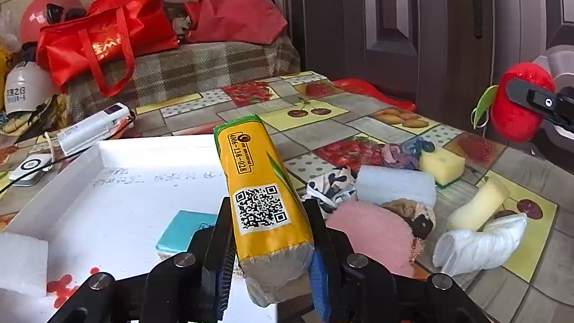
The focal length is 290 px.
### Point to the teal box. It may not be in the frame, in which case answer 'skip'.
(184,228)

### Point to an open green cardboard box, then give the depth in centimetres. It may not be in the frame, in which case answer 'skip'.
skip

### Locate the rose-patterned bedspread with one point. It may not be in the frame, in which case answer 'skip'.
skip

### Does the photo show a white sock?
yes

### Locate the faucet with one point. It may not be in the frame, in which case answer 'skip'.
skip

